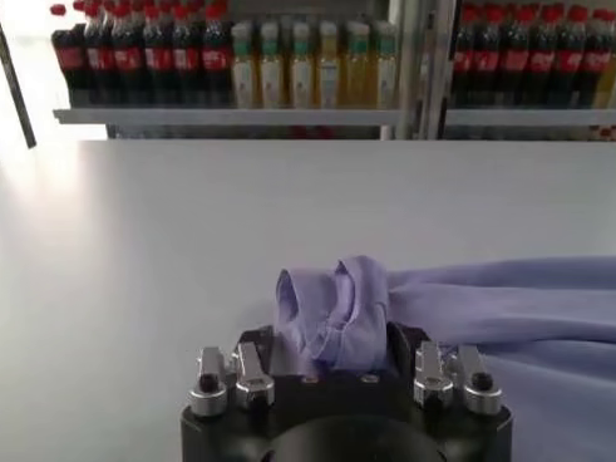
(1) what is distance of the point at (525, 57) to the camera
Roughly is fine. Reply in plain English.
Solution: It's 104 cm away.
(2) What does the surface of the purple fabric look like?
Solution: It is a plain lavender colour with soft folds and creases.
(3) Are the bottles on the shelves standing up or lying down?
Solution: Standing upright
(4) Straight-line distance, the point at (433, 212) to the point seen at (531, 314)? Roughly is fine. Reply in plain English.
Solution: About 16 cm.
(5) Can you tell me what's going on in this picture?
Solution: A black gripper is at a bunched-up piece of lavender fabric on a white surface, with shelves of bottled drinks in the background.
